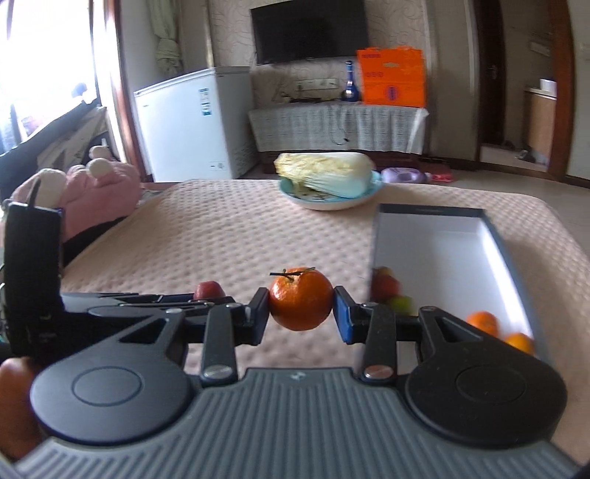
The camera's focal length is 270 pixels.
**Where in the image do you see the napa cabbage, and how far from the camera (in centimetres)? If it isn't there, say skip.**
(325, 172), 49cm

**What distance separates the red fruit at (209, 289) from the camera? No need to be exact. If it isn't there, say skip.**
24cm

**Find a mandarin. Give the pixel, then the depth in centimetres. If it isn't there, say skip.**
(301, 299), 12cm

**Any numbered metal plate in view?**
no

